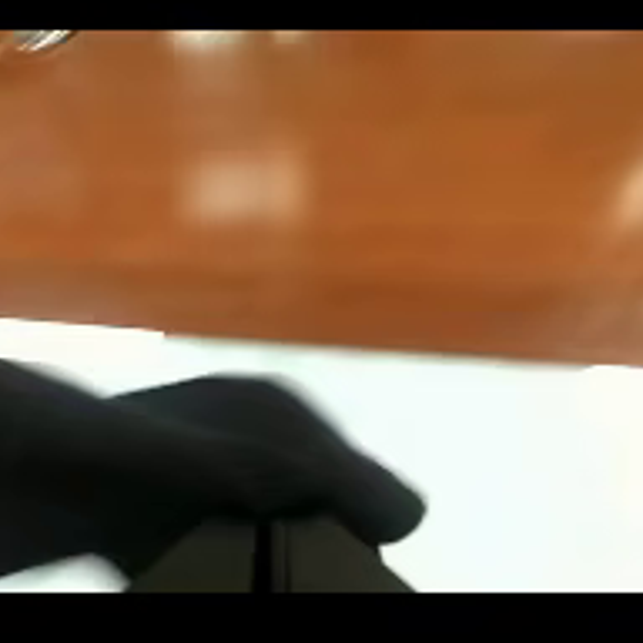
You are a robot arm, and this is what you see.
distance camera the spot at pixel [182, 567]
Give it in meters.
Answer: 0.136 meters.
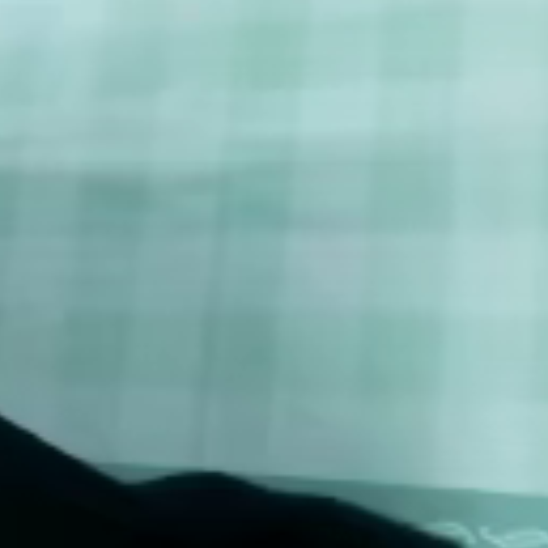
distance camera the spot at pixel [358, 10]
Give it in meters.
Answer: 0.523 meters.
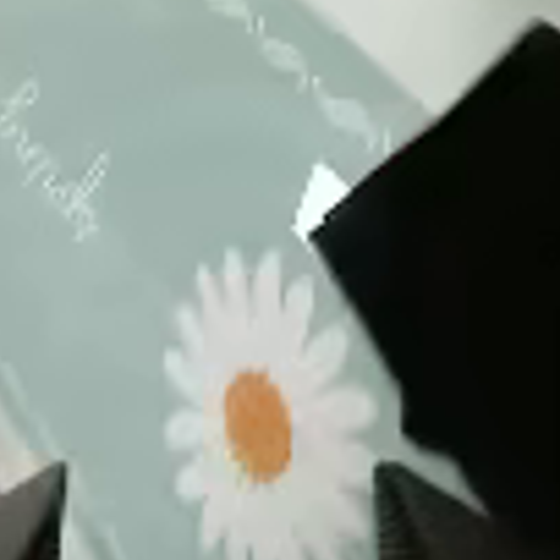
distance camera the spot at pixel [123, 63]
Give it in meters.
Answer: 0.472 meters.
